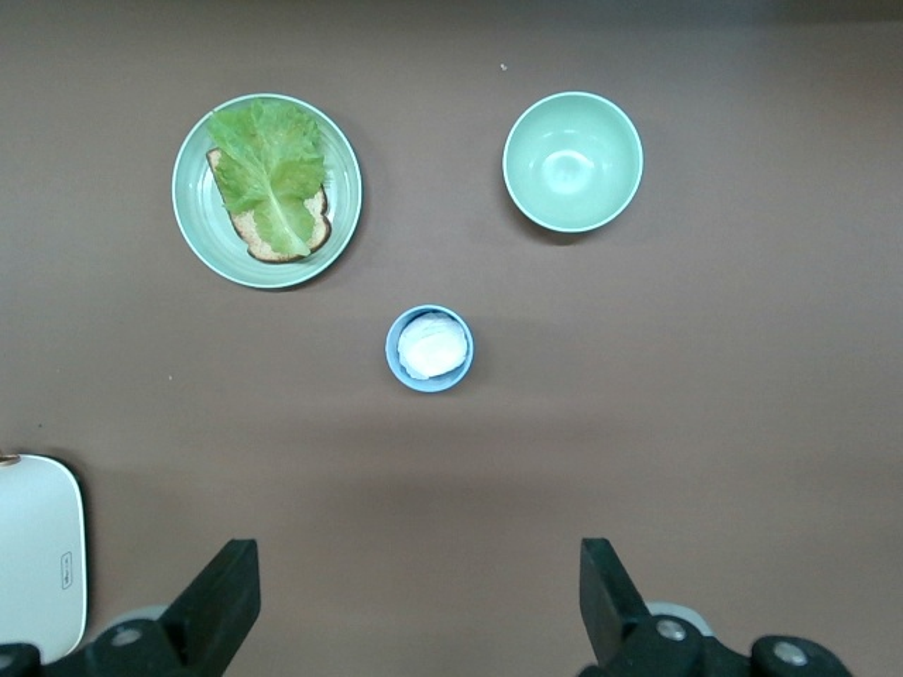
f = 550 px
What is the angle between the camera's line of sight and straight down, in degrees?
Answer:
4
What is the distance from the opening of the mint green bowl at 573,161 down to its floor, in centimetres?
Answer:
4.2
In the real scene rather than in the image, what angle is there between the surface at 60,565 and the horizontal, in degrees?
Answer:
85
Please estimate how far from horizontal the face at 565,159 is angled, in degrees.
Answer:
15
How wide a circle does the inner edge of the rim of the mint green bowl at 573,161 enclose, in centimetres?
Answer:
12.5
